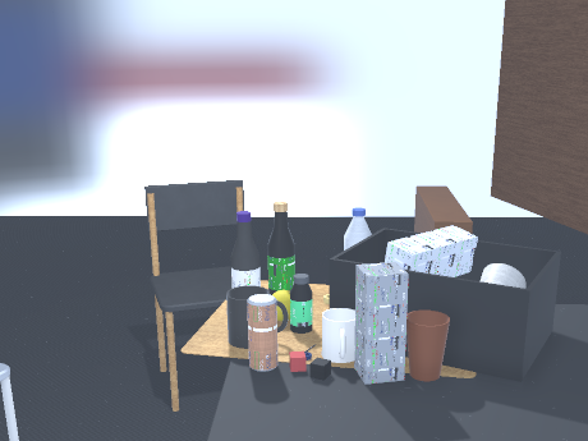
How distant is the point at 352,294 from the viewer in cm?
141.1

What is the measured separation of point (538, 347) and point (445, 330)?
0.24m

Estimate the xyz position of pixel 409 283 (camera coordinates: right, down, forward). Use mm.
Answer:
(211, 114, 1344)

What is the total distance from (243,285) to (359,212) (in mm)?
311

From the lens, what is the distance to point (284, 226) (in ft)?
5.28

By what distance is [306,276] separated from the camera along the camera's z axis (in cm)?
148.5

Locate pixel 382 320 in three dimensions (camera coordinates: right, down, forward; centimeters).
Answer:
(15.1, 16.9, 125.0)

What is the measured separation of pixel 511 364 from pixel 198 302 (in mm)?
1789

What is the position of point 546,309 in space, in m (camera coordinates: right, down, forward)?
(0.482, 0.170, 1.398)

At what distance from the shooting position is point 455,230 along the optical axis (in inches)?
58.73

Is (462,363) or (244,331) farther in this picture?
(244,331)

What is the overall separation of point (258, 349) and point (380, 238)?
0.43m

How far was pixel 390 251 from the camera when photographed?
140.1 cm

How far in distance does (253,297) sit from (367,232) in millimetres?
419

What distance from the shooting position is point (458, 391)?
49.09 inches

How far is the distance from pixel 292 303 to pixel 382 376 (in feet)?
0.94

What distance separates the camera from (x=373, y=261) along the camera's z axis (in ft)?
5.22

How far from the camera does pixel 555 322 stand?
5.048ft

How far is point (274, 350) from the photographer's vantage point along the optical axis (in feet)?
4.35
